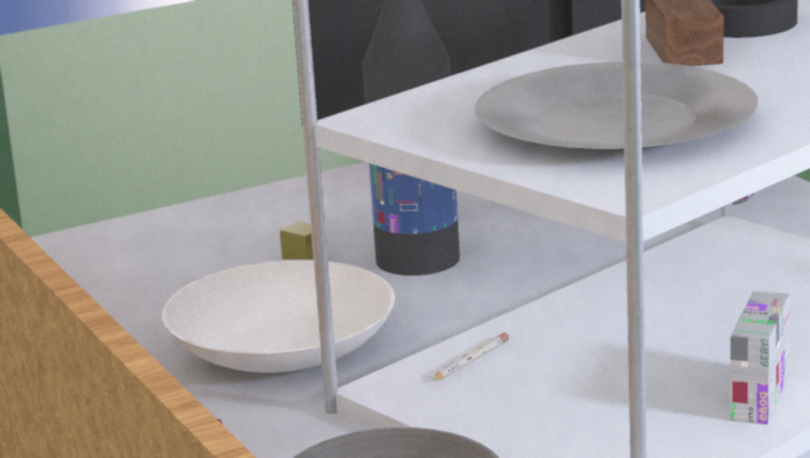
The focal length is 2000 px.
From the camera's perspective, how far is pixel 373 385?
4.991 ft

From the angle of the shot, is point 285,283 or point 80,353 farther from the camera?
point 285,283

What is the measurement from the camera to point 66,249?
6.135 ft

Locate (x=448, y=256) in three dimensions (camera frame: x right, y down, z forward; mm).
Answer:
(38, 24, 1768)

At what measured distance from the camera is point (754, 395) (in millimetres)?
1418

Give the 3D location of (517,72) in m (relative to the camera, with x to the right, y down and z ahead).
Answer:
(0.086, -0.119, 1.523)

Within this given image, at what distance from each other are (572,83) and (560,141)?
138 millimetres

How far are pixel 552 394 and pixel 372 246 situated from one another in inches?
15.22

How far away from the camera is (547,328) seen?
62.98 inches

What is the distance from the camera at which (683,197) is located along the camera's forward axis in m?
1.255

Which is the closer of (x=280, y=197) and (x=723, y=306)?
(x=723, y=306)

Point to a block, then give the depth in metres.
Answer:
[685, 31], 1.502 metres

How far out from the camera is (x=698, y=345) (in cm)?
155.3

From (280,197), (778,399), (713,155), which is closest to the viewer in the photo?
(713,155)

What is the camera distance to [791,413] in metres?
1.437

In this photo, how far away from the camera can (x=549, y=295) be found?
1662 millimetres

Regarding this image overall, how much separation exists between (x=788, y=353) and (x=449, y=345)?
0.877 ft

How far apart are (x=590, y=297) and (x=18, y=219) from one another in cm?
171.6
